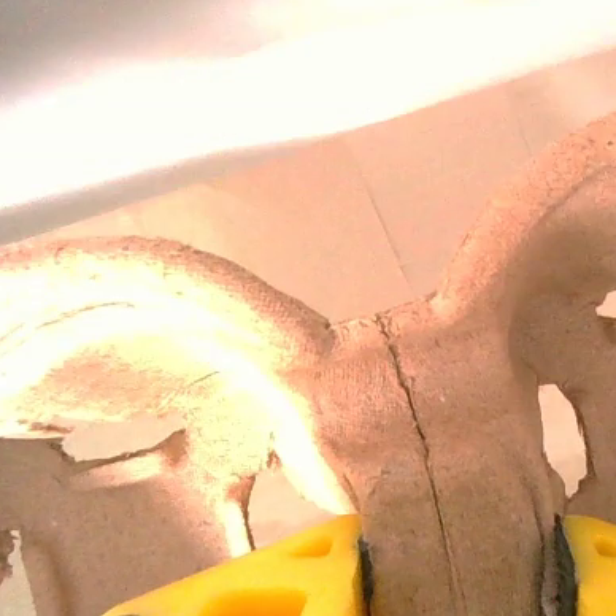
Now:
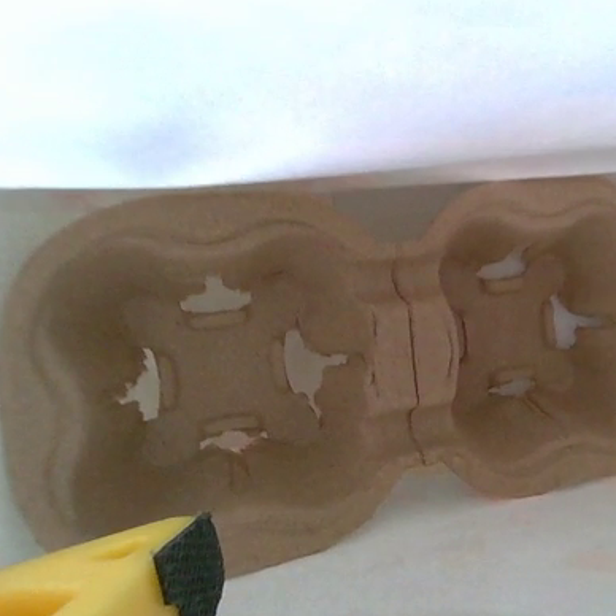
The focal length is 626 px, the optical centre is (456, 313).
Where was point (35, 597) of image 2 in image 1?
on the gripper
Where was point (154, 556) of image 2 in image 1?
on the gripper
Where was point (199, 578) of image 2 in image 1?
on the gripper
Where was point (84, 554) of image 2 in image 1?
on the gripper
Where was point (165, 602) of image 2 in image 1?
on the gripper
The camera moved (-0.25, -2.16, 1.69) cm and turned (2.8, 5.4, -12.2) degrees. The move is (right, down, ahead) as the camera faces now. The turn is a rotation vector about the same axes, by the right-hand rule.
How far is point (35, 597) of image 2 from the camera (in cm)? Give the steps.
In image 1: it moves with the camera, so can't triangulate
Depth ≈ 7.1 cm
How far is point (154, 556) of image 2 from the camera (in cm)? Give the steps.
In image 1: it moves with the camera, so can't triangulate
Depth ≈ 7.7 cm
